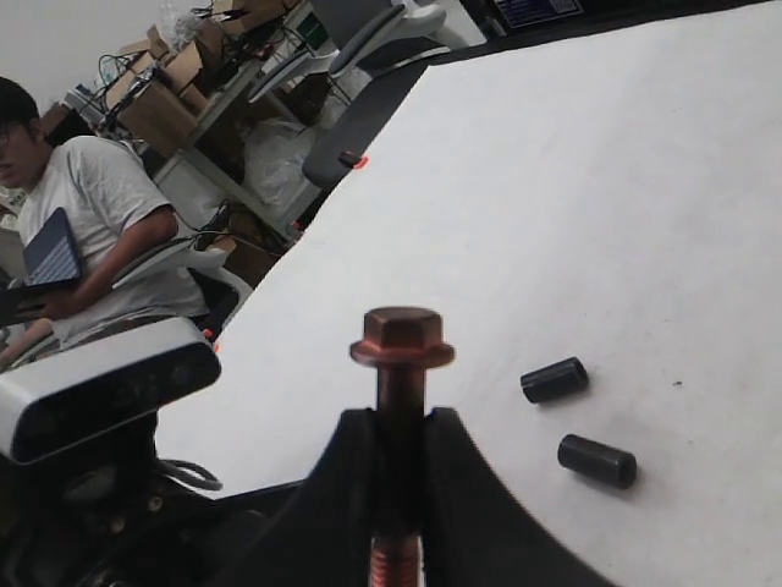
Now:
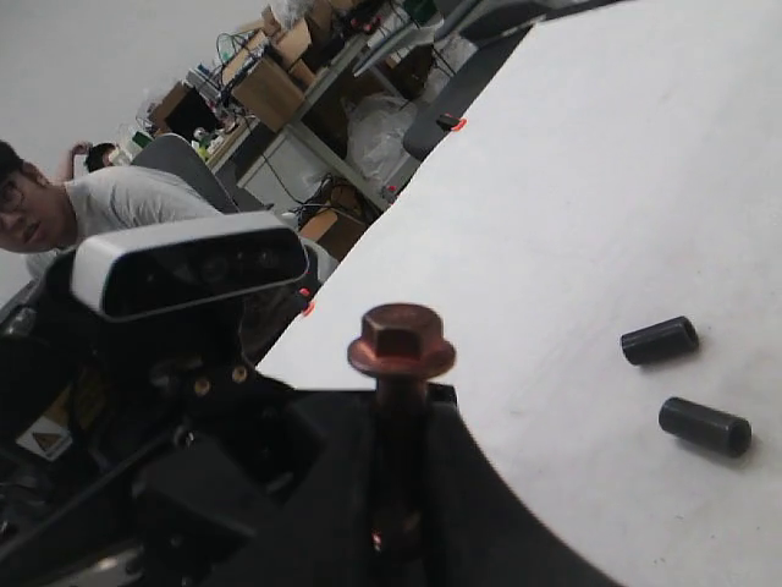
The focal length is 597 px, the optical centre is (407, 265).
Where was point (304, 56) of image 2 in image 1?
[196, 81]
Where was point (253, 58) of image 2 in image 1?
[140, 81]
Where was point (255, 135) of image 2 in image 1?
[144, 159]
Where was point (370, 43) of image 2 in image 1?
[265, 69]
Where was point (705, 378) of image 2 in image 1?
[595, 415]
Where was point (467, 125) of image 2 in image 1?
[368, 163]
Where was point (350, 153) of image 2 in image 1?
[247, 178]
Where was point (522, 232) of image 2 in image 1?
[426, 273]
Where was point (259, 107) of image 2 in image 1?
[148, 131]
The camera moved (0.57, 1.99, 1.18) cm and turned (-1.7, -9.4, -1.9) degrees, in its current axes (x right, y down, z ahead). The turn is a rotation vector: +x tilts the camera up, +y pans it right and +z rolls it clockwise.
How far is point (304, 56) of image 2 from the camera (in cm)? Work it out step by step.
Same point in image 1: (196, 81)
Lens distortion: small
Without the rotation = (196, 81) rotated by (1.7, 9.4, 1.9) degrees = (306, 64)
Disparity in y = 64 - 56 = 8 px, too small to triangulate
Estimated depth: about 173.5 cm
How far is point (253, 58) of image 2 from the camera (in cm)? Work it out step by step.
Same point in image 1: (140, 81)
Lens distortion: small
Without the rotation = (140, 81) rotated by (1.7, 9.4, 1.9) degrees = (255, 65)
Disparity in y = 65 - 58 = 7 px, too small to triangulate
Estimated depth: about 166.3 cm
